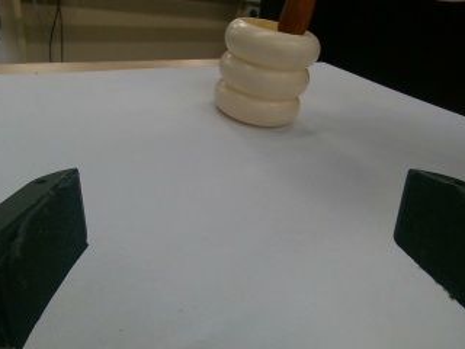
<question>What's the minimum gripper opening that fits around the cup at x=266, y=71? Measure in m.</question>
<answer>0.10m.</answer>
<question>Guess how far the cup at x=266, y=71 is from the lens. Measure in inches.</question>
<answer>13in.</answer>
